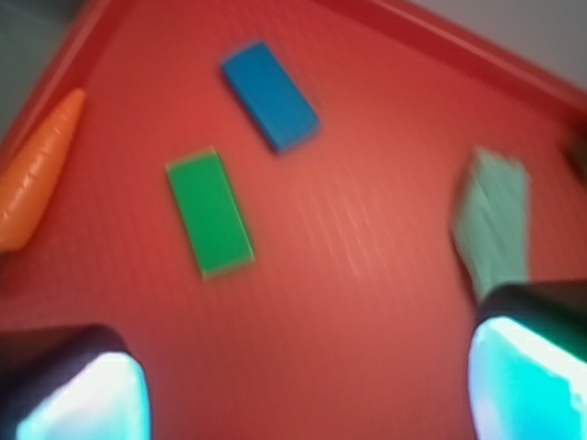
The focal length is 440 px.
width across the blue block seen at column 286, row 119	1.2 in.
the blue block seen at column 286, row 119 distance from the green block seen at column 206, row 199	2.4 in.
width of the green block seen at column 206, row 199 in scene	1.1 in.
the green block seen at column 206, row 199 camera depth	9.3 in.
the blue block seen at column 286, row 119 long side	2.4 in.
the green block seen at column 206, row 199 long side	2.5 in.
